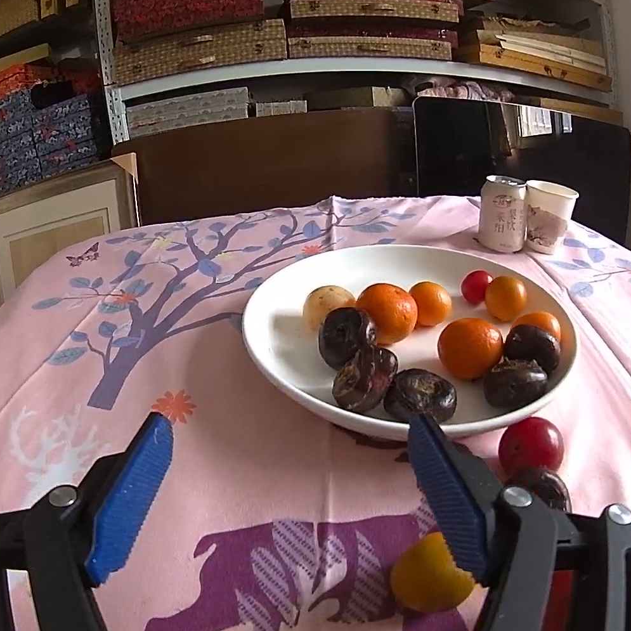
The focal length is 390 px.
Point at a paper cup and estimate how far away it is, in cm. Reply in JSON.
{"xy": [550, 217], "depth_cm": 39.4}
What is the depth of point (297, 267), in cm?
35.7
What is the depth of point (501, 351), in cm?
22.5
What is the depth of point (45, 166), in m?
1.117
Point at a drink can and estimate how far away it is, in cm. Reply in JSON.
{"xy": [503, 214], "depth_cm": 41.2}
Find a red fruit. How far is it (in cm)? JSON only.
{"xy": [531, 444], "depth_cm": 16.5}
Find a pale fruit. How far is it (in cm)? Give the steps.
Pixel: (327, 306)
Edges: (303, 319), (346, 289)
Span in the image = √((346 − 303)² + (319 − 289)²) = 52 px
Actual span ≈ 4.0 cm
Depth = focal length × actual span / span in the image = 390 × 4.0 / 52 = 30.0 cm
